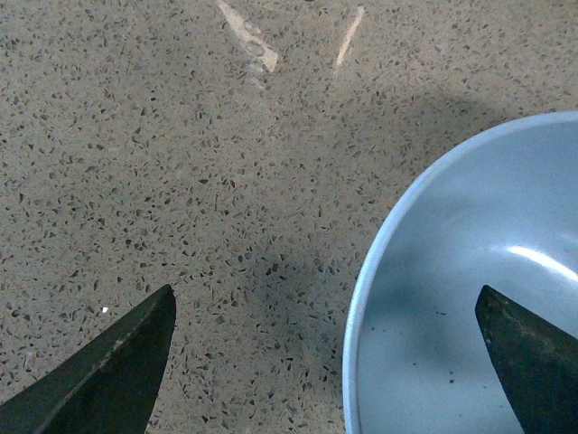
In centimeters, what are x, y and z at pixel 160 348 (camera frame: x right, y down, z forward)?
(-3.2, 3.2, 9.0)

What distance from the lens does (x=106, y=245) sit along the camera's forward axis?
5.22 inches

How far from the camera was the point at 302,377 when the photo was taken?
125 mm

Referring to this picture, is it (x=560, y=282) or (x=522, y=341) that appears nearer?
(x=522, y=341)

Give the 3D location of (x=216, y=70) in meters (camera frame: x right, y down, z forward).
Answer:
(-0.031, -0.065, 0.153)

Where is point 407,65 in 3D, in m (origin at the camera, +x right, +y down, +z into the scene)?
(0.052, -0.069, 0.158)

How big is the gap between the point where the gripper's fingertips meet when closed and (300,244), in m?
0.037

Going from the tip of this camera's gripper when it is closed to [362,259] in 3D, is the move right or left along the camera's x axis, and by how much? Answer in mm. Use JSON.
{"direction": "right", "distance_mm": 19}

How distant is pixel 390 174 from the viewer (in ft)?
0.475

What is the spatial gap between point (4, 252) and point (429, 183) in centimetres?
14.6

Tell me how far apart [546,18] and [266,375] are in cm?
20.2

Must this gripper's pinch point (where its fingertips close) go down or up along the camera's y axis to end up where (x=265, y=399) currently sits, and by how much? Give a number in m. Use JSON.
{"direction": "down", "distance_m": 0.039}

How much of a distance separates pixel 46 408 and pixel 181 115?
0.377 feet

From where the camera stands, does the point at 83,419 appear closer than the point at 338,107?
Yes

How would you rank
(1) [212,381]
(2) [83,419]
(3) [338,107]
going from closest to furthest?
1. (2) [83,419]
2. (1) [212,381]
3. (3) [338,107]

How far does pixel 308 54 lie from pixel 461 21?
0.075 meters

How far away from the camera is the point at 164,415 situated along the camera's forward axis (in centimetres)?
12.0

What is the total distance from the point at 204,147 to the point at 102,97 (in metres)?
0.048

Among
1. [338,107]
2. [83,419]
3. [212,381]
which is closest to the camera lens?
[83,419]

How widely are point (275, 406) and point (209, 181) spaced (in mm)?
85

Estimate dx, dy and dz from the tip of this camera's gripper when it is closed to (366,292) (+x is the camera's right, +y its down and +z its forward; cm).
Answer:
(0.8, -0.6, -2.4)

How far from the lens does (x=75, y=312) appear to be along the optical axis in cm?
12.6

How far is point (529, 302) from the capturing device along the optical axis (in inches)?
5.29

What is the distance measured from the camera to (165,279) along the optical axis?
13.1 centimetres

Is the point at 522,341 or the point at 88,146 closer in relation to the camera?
the point at 522,341

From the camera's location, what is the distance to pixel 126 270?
13.1 cm

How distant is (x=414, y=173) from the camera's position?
14.6 centimetres
